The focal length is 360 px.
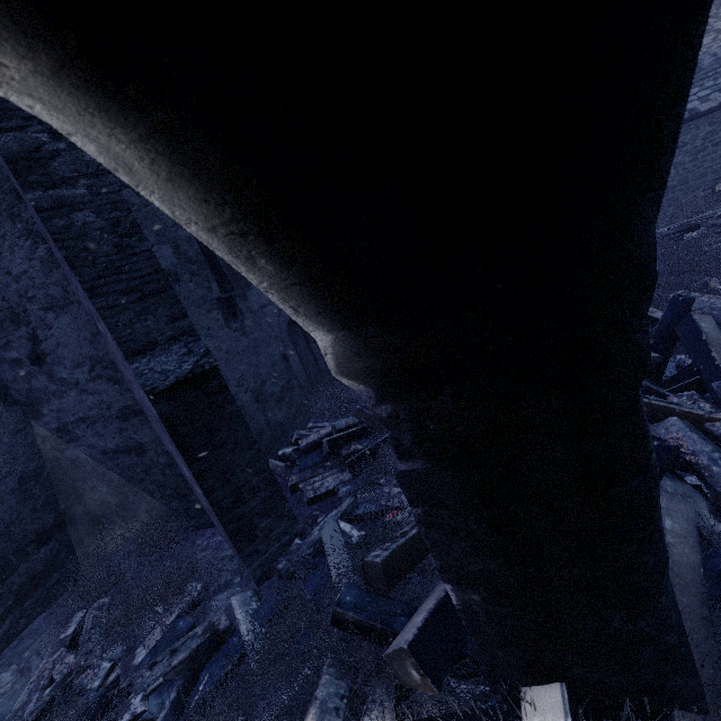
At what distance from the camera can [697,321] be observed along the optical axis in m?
3.65

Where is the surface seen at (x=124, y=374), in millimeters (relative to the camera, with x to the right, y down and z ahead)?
(-2495, 149, 3811)

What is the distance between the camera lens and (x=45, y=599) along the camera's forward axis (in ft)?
14.6

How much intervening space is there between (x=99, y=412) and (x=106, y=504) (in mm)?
1533

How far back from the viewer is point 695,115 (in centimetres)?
1180

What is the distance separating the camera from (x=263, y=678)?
7.50 ft

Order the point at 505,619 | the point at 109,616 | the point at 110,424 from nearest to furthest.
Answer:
the point at 505,619
the point at 109,616
the point at 110,424

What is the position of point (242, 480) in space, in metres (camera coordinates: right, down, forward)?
(-1.10, 1.12, 3.36)

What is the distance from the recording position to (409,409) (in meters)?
1.29

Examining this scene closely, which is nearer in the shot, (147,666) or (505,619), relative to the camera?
(505,619)

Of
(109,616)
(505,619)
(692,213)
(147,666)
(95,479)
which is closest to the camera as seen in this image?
(505,619)

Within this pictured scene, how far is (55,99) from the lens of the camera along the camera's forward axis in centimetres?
49

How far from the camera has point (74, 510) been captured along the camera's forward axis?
504cm

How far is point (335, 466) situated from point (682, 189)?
15863 mm

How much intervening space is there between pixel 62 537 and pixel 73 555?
0.29 m

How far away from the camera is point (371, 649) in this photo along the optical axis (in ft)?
7.16

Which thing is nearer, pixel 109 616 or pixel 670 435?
pixel 670 435

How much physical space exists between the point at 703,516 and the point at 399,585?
1.99 metres

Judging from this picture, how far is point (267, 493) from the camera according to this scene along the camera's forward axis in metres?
3.48

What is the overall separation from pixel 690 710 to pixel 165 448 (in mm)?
4886

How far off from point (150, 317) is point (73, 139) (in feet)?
9.62

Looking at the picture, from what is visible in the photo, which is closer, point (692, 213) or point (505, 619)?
point (505, 619)

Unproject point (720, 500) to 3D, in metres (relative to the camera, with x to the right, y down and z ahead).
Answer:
(2.22, 0.86, 2.22)
